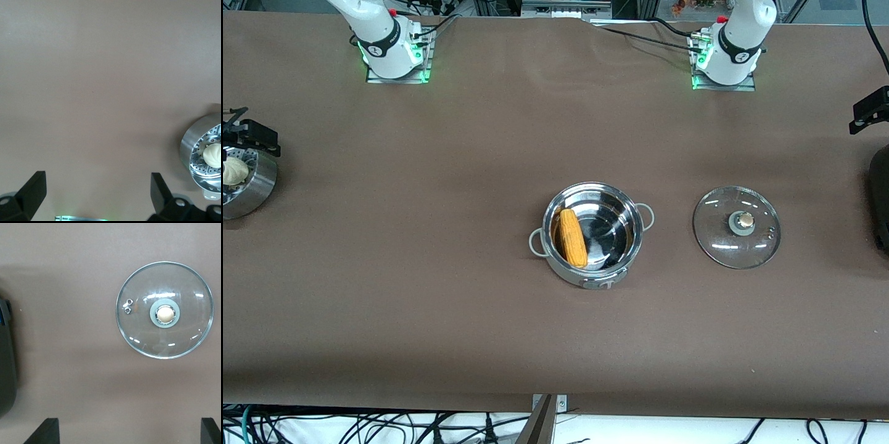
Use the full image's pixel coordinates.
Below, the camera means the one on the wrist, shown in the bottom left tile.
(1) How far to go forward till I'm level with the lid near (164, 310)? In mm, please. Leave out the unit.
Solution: 402
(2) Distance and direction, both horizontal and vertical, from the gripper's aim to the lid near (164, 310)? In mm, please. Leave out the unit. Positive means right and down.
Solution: +53, -79
